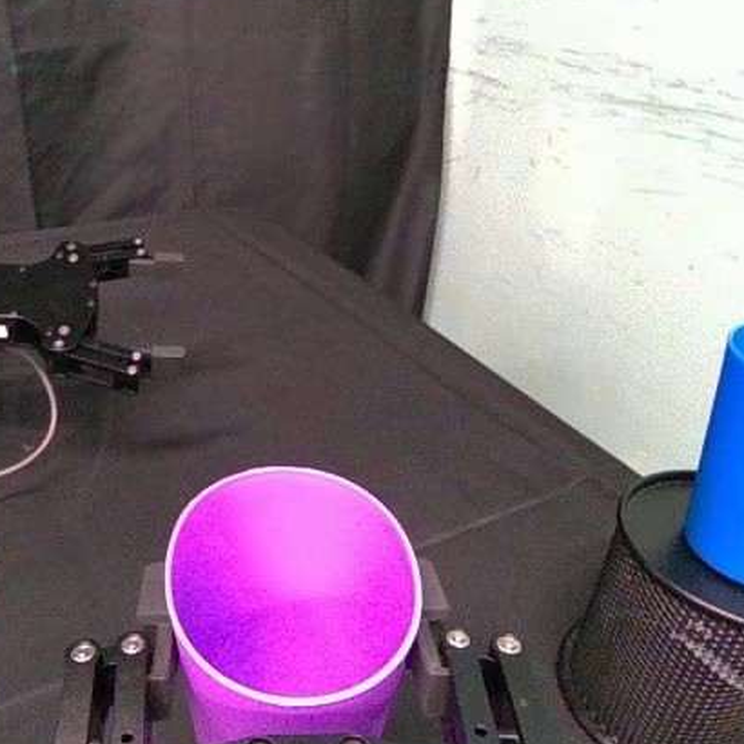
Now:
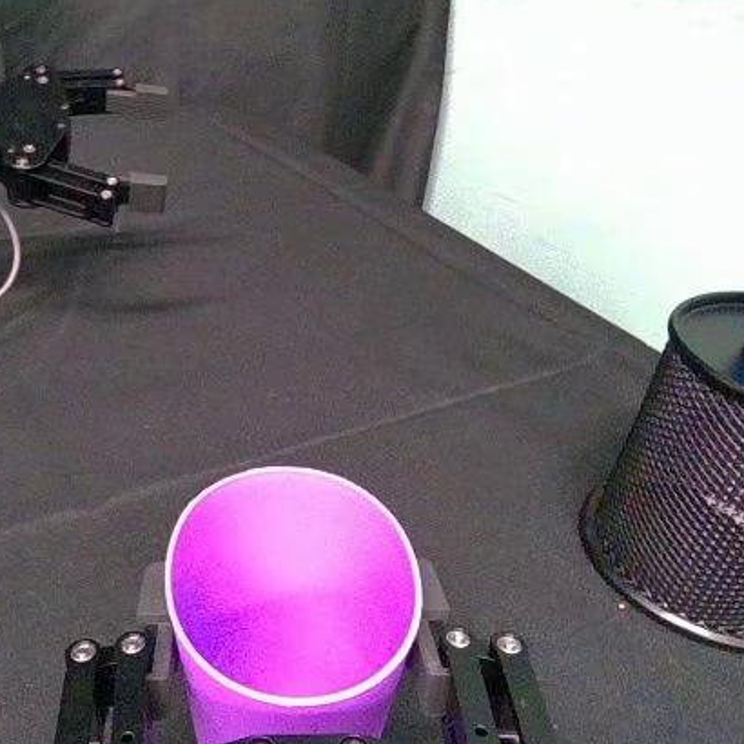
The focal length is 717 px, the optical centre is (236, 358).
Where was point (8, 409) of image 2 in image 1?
[50, 558]
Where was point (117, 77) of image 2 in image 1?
[138, 246]
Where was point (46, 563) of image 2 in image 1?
hidden
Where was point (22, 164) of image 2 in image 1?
[59, 346]
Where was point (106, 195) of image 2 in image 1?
[132, 370]
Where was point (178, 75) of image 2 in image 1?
[192, 181]
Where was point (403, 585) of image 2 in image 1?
on the gripper
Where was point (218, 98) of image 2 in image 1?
[230, 200]
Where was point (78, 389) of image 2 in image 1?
[111, 535]
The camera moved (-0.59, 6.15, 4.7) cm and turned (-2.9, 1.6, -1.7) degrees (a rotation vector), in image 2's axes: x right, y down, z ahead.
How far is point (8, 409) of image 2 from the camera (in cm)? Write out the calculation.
In image 1: (50, 558)
Lens distortion: small
Corrected for the turn = (50, 558) rotated by (2.9, -1.6, 1.7) degrees = (26, 515)
Shift in y = 515 - 409 = 106 px
Pixels from centre = 515 - 358 = 157 px
Depth = (focal length * move down - pixels from centre * move ahead) / shift = (717 * 6.15 - 157 * 4.7) / 106 = (4409.55 - 737.9) / 106 = 3671.65 / 106 = 34.6 cm
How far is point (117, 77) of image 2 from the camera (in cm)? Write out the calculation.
In image 1: (138, 246)
Lens distortion: small
Corrected for the turn = (138, 246) rotated by (2.9, -1.6, 1.7) degrees = (120, 205)
Shift in y = 205 - 77 = 128 px
Pixels from centre = 205 - 358 = -153 px
Depth = (focal length * move down - pixels from centre * move ahead) / shift = (717 * 6.15 - (-153) * 4.7) / 128 = (4409.55 - (-719.1)) / 128 = 5128.65 / 128 = 40.1 cm
